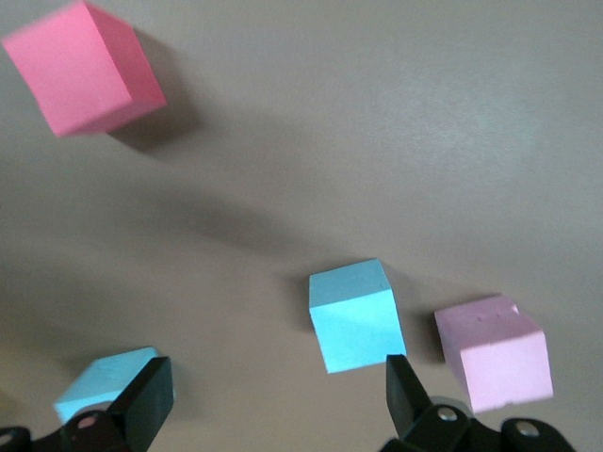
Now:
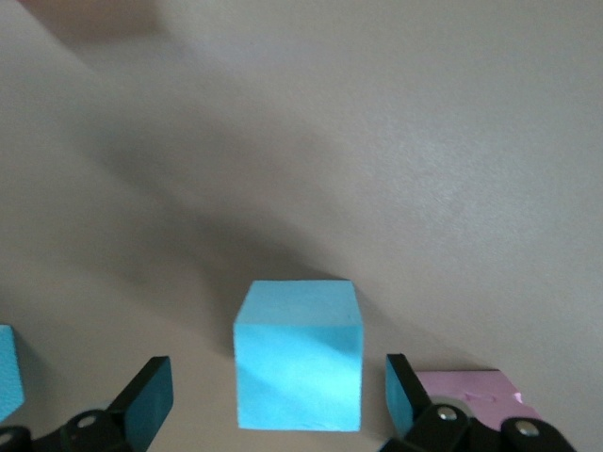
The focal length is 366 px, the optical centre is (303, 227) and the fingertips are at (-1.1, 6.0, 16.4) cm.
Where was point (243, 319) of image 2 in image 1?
[313, 304]
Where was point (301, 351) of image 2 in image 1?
[356, 315]
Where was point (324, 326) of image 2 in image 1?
[366, 295]
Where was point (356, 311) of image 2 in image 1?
[385, 280]
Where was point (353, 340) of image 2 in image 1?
[388, 300]
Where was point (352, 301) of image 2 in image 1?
[381, 273]
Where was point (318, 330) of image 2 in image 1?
[363, 299]
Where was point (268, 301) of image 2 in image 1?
[325, 288]
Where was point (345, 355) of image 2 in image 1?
[385, 311]
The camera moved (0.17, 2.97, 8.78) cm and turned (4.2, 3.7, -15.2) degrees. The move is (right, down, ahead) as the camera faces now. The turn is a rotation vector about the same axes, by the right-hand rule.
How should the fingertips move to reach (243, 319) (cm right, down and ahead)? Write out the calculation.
Same point in image 1: (313, 304)
Lens distortion: small
Without the rotation = (313, 304) rotated by (-4.2, -3.7, 15.2) degrees = (265, 329)
Shift in x = 265 - 243 = 22 px
Pixels from centre = 265 - 303 = -38 px
Depth = (focal length · move right - pixels from centre · move ahead) / shift = (366 · 0.17 - (-38) · 8.78) / 22 = (62.22 - (-333.64)) / 22 = 395.86 / 22 = 18.0 cm
Right of the camera = (x - centre x) · depth / focal length = (243 - 303) · 18.0 / 366 = -3.0 cm
Down from the camera = (y - centre y) · depth / focal length = (319 - 227) · 18.0 / 366 = 4.5 cm
Offset = (right, down, depth) - fingertips = (-3.0, 4.5, 18.0) - (-1.1, 6.0, 16.4) = (-1.9, -1.5, 1.6) cm
Between the fingers? no
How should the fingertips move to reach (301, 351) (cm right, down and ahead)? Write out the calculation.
Same point in image 1: (356, 315)
Lens distortion: small
Without the rotation = (356, 315) rotated by (-4.2, -3.7, 15.2) degrees = (304, 351)
Shift in x = 304 - 301 = 3 px, too small to triangulate
Estimated depth ≈ 17.1 cm
Right of the camera = (x - centre x) · depth / focal length = (301 - 303) · 17.1 / 366 = -0.1 cm
Down from the camera = (y - centre y) · depth / focal length = (351 - 227) · 17.1 / 366 = 5.8 cm
Offset = (right, down, depth) - fingertips = (-0.1, 5.8, 17.1) - (-1.1, 6.0, 16.4) = (1.0, -0.2, 0.7) cm
Between the fingers? maybe
